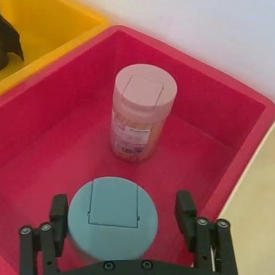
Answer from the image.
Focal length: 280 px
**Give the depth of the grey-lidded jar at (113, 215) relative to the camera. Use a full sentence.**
The grey-lidded jar at (113, 215) lies at roughly 151 mm from the camera.

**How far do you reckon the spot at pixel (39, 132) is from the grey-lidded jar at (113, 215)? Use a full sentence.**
The grey-lidded jar at (113, 215) lies at a distance from the spot at pixel (39, 132) of about 148 mm.

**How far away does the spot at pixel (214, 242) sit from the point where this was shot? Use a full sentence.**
The range from the camera to the spot at pixel (214, 242) is 141 mm.

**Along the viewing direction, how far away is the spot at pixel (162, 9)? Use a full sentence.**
From where the picture was taken, the spot at pixel (162, 9) is about 291 mm away.

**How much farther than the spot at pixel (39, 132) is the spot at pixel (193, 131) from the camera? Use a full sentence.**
The offset in depth of the spot at pixel (193, 131) relative to the spot at pixel (39, 132) is 43 mm.

